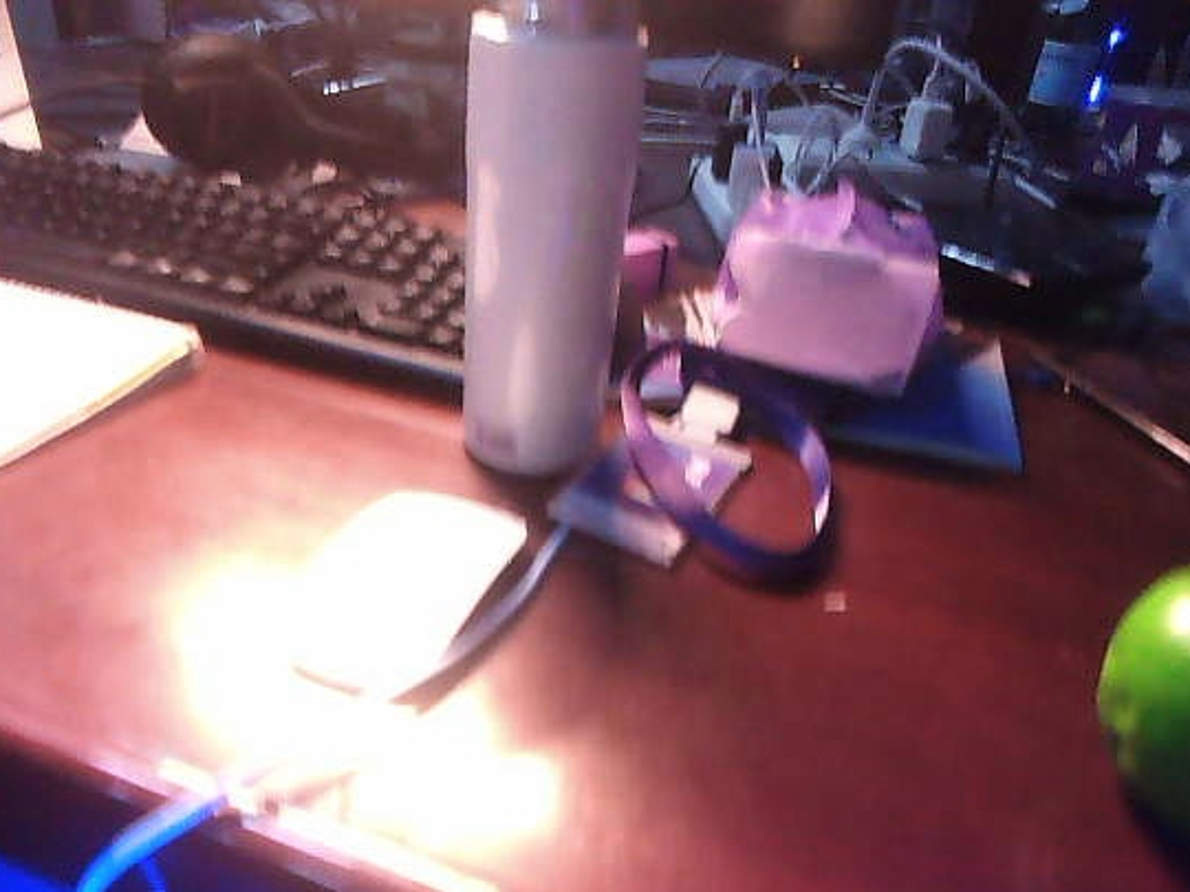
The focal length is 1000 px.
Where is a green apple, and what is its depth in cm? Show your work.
Location: (1169, 681)
Edges: (1169, 573), (1169, 824)
Size in the image = 824 - 573 = 251 px
Physical size ≈ 7.2 cm
Depth = focal length * physical size / size in the image = 1000 * 7.2 / 251 = 28.7 cm
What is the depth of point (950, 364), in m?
0.556
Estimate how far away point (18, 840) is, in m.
0.312
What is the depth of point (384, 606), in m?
0.343
